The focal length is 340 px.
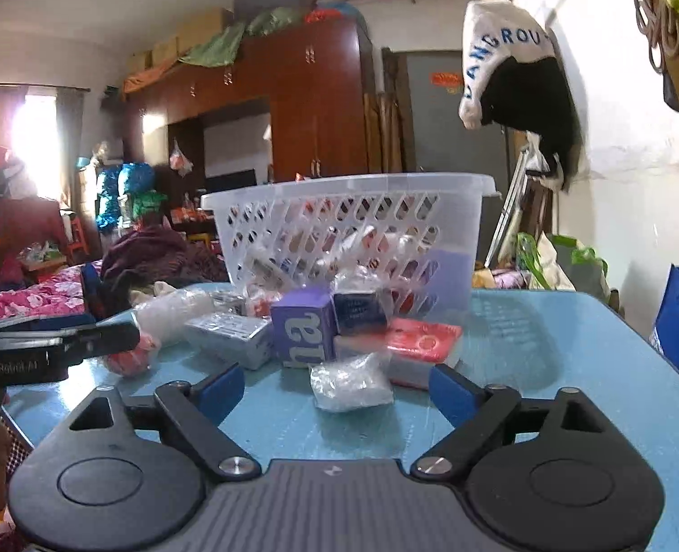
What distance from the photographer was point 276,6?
223.1 cm

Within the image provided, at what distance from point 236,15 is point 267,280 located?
3.214 metres

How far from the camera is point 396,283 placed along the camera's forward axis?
0.879 ft

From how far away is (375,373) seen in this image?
6.56 inches

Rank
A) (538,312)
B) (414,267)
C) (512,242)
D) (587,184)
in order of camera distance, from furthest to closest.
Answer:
(512,242) → (587,184) → (538,312) → (414,267)

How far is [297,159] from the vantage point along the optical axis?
248.2 centimetres

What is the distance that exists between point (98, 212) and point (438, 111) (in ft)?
10.884

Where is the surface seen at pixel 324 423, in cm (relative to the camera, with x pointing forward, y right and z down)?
(16.6, -0.8, 7.8)

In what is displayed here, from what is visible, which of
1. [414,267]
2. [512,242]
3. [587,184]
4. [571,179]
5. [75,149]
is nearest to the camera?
[414,267]

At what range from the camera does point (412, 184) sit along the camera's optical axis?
0.756ft

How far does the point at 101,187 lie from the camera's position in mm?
2688

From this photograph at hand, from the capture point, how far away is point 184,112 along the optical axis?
8.775ft

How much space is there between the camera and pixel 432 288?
261 mm

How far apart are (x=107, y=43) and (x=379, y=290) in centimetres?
456.8

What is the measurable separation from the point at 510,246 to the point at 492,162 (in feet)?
3.572

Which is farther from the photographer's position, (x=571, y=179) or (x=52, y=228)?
(x=52, y=228)

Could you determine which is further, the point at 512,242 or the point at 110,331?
the point at 512,242

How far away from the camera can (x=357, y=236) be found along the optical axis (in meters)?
0.268

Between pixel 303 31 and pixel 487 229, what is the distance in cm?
219.1

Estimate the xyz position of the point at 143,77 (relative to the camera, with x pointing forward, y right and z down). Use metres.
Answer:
(2.700, -2.097, -2.156)

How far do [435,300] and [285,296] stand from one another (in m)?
0.120

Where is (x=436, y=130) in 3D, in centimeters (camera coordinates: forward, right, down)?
(242.0, 76.6, -115.7)

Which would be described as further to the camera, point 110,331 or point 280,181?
point 280,181
